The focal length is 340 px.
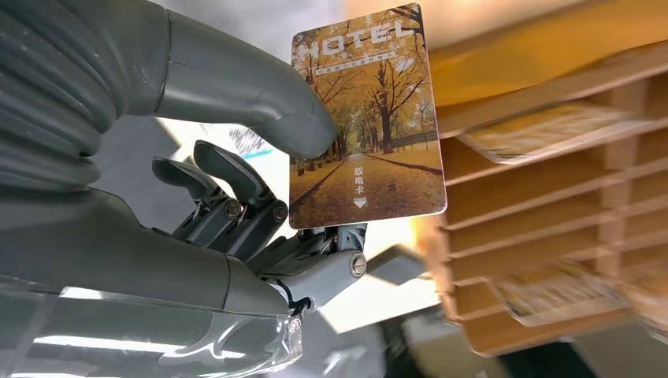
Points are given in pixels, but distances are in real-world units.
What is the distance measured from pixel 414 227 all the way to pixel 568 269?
169 millimetres

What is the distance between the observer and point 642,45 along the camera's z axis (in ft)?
0.577

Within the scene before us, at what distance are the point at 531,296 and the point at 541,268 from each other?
26 millimetres

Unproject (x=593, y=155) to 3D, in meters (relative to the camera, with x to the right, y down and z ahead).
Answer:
(0.152, -0.022, 0.196)

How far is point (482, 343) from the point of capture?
0.237m

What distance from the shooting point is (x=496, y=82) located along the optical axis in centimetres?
18.4

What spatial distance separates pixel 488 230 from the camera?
0.205 meters

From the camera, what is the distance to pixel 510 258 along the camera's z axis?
217 mm

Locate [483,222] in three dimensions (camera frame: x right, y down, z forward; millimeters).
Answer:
(92, 18, 206)

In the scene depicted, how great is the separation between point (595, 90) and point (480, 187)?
72 mm

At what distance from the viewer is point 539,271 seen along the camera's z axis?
209mm

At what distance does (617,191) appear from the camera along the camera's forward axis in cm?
19.7

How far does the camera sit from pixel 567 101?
168 millimetres

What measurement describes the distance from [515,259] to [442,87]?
0.391 feet

